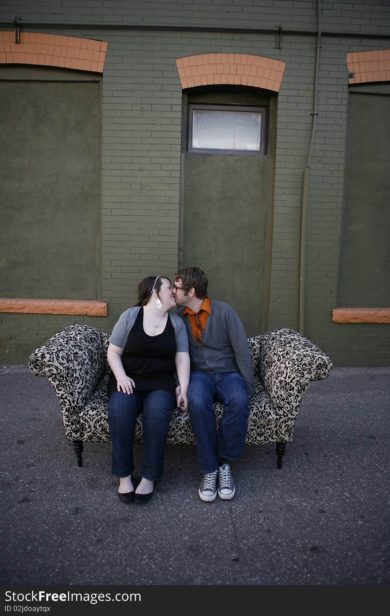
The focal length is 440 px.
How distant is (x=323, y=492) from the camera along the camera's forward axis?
2.99 m

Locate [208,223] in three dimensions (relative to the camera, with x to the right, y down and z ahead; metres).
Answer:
(0.18, -1.10, 5.70)

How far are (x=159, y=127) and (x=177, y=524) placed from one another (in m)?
4.42

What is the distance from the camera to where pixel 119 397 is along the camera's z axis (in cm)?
291

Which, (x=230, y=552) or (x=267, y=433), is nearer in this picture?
(x=230, y=552)

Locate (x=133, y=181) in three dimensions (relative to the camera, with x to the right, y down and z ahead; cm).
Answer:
(-76, -156, 539)

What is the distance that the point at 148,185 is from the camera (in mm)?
5395

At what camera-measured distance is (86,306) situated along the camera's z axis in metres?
5.58

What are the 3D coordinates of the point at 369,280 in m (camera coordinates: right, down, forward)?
(2.31, -0.36, 5.77)

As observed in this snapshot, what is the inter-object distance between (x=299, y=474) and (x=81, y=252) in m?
3.84

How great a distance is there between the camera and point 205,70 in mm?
5238

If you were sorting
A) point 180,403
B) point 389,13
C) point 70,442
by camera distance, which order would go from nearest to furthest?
1. point 180,403
2. point 70,442
3. point 389,13

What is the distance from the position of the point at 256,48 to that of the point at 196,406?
4514 millimetres

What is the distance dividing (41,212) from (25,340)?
65.8 inches

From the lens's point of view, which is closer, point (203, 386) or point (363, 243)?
point (203, 386)

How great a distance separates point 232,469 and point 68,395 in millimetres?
1339

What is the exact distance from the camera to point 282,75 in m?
5.30

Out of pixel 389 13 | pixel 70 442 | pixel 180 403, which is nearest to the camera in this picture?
pixel 180 403

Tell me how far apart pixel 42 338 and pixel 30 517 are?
3.27m

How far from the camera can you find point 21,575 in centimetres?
219

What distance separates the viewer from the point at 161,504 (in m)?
2.82

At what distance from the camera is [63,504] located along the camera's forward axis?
2.81m

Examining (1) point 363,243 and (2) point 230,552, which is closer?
(2) point 230,552
